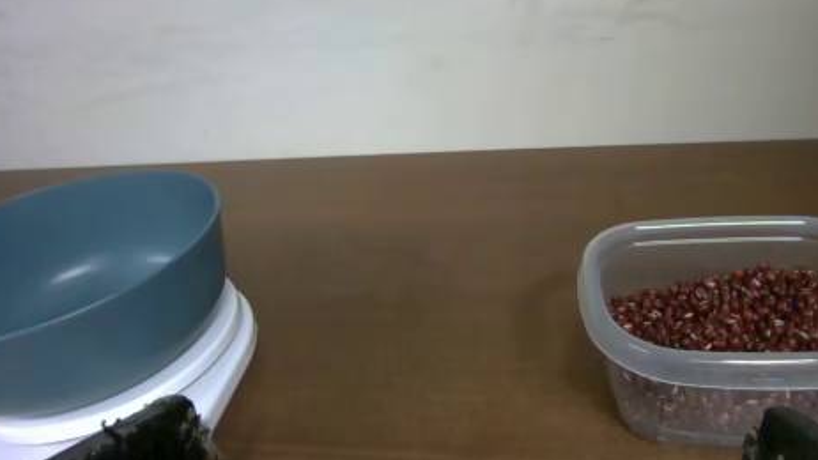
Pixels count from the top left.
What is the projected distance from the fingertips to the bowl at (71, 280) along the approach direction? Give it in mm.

Along where the gripper points, the separation between its tips and the bowl at (71, 280) is 241 mm.

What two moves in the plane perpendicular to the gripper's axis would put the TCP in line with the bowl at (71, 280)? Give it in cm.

To center the bowl at (71, 280) on the tool axis, the gripper moves 26.4 cm to the left and 11.5 cm down.

